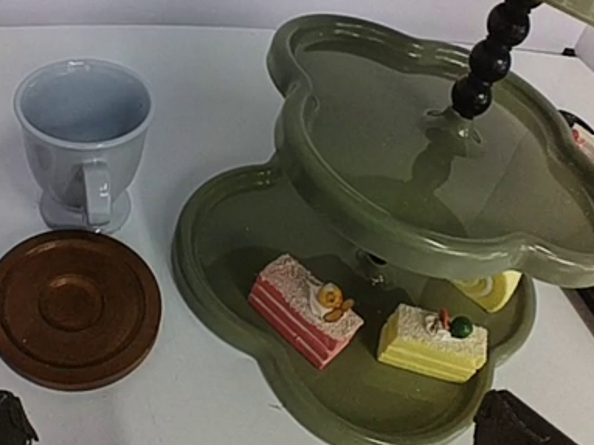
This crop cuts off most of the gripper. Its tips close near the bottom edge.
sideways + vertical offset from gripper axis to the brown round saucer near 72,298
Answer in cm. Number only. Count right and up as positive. (-11.2, -11.9)
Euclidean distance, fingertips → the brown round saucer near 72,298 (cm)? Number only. 23.8
